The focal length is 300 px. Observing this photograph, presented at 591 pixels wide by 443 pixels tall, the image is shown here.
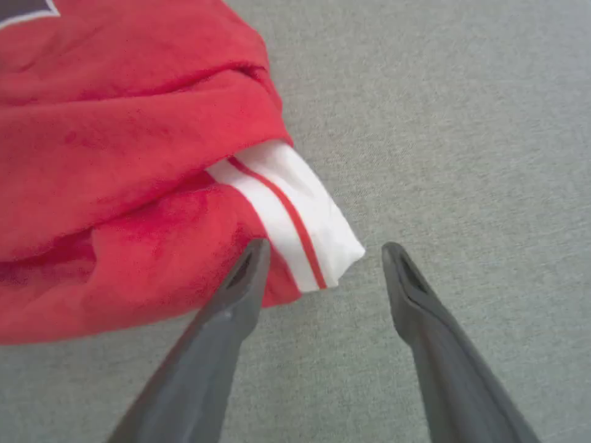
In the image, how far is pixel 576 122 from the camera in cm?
16.0

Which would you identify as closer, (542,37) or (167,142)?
(167,142)

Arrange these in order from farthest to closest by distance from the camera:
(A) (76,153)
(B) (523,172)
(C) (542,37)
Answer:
(C) (542,37)
(B) (523,172)
(A) (76,153)

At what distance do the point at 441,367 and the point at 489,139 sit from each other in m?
0.141

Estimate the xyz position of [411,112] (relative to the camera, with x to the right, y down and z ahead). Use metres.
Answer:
(0.064, -0.060, 0.162)

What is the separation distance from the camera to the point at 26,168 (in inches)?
4.84

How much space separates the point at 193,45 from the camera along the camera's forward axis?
0.457ft

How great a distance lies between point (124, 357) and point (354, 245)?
0.119m

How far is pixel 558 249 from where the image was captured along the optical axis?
0.475 ft

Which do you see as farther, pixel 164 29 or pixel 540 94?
pixel 540 94

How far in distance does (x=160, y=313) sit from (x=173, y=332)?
29mm

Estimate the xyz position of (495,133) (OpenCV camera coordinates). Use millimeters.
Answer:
(109, -48, 158)

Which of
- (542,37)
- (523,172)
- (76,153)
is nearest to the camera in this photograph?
(76,153)

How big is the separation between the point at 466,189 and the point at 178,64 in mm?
152

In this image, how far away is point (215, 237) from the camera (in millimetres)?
121

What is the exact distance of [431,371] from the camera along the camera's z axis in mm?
66

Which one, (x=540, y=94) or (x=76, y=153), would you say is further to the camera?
(x=540, y=94)

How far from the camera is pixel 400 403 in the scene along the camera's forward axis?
5.29 inches

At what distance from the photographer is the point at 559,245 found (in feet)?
0.476

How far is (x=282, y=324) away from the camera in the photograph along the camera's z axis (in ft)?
0.479

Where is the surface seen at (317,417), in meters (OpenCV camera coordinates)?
(0.010, 0.089, 0.136)

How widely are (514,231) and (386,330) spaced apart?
8.3 centimetres

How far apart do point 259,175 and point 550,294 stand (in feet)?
0.505
